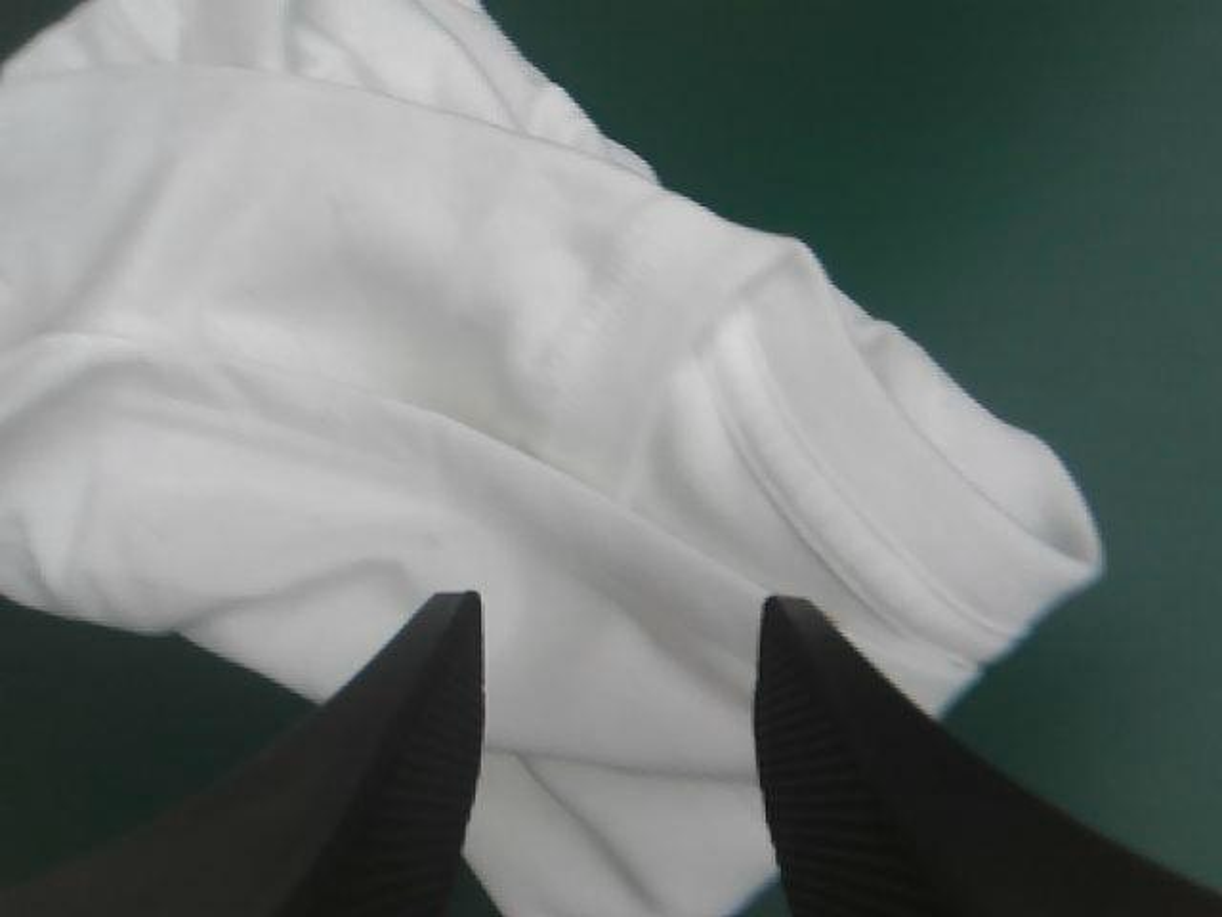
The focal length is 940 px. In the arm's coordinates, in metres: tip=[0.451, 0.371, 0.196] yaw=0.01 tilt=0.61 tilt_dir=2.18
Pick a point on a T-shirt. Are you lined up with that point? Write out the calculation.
T-shirt: pixel (380, 383)
Spot straight below the gripper: (734, 624)
Gap right in the image ≈ -0.078 m
Gap up in the image ≈ 0.048 m
Image right, in the arm's axes = (cos(yaw), sin(yaw)) = (cos(0.01), sin(0.01)) = (1.000, 0.010)
Image up, in the arm's axes = (-sin(yaw), cos(yaw)) = (-0.010, 1.000)
Move = gap right × image right + gap up × image up = -0.078 × (1.000, 0.010) + 0.048 × (-0.010, 1.000) = (-0.078, 0.047) m
New position = tip + move = (0.451, 0.371) + (-0.078, 0.047) = (0.373, 0.418) m
Length of the move = √((-0.078)² + 0.047²) = 0.091 m
Lined up (within 0.02 m)? 0.091 ≥ 0.02, so no
